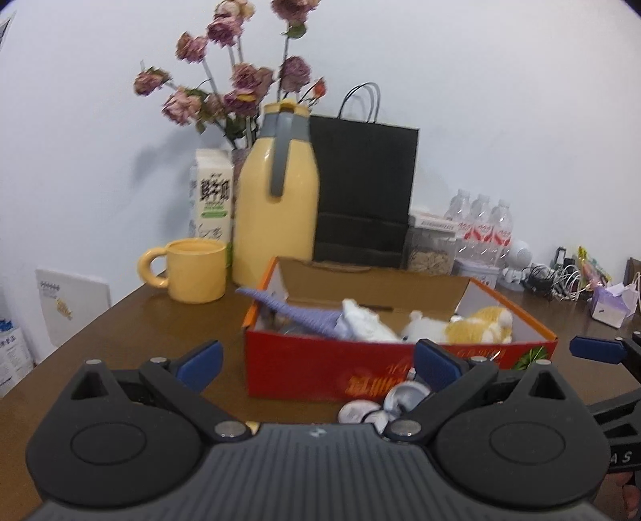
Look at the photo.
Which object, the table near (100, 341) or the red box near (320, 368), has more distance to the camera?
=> The table.
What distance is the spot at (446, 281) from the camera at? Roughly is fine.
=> Approx. 46 centimeters.
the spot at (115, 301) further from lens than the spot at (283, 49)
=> Yep.
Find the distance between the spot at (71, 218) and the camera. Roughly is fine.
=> Approx. 71 centimeters.
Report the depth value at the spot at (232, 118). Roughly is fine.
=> Approx. 55 centimeters.
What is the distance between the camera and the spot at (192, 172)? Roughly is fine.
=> Approx. 53 centimeters.
